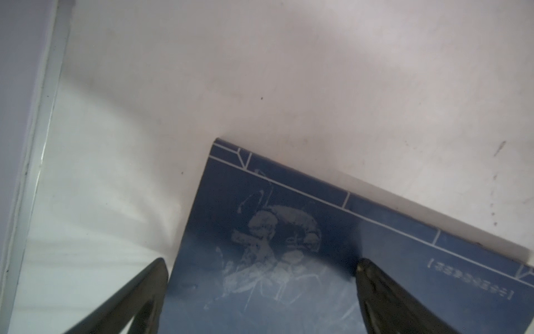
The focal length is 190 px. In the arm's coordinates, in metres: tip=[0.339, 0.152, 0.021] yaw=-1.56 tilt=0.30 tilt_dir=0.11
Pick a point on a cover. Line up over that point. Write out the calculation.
Cover: pixel (288, 245)
Going straight down, the gripper lands at: (260, 273)
Offset right in the picture ≈ 0.014 m
Offset up in the picture ≈ 0.014 m
Picture right, in the arm's axes = (cos(yaw), sin(yaw)) = (cos(-1.56), sin(-1.56)) = (0.011, -1.000)
Picture up, in the arm's axes = (-sin(yaw), cos(yaw)) = (1.000, 0.011)
Move = offset right × picture right + offset up × picture up = 0.014 × (0.011, -1.000) + 0.014 × (1.000, 0.011) = (0.014, -0.014) m
New position = tip + move = (0.339, 0.152) + (0.014, -0.014) = (0.353, 0.138) m
Length of the move = √(0.014² + (-0.014)²) = 0.01980 m
Lined up before the move (within 0.02 m)? 0.01980 < 0.02, so yes
